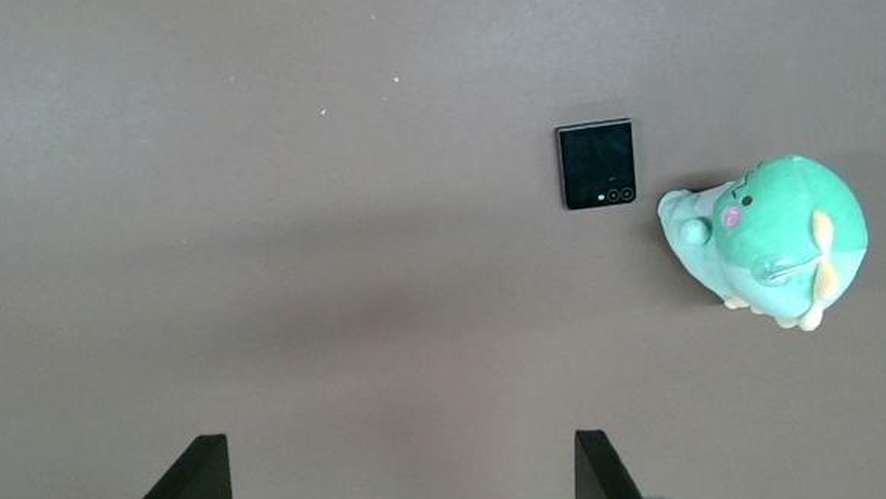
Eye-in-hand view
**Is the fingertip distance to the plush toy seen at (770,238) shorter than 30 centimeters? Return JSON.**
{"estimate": false}

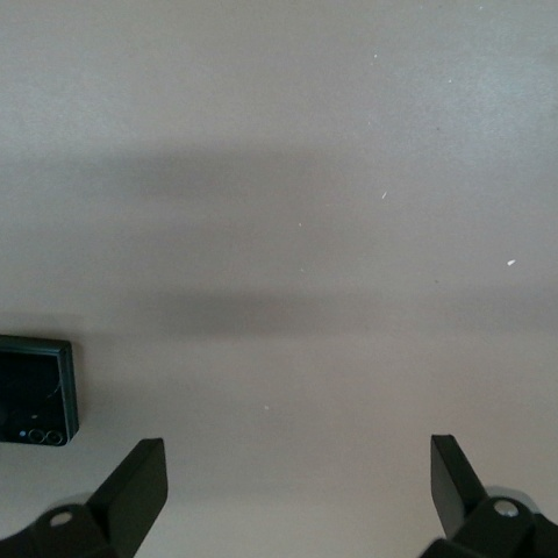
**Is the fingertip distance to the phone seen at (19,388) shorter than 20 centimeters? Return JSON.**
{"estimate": false}

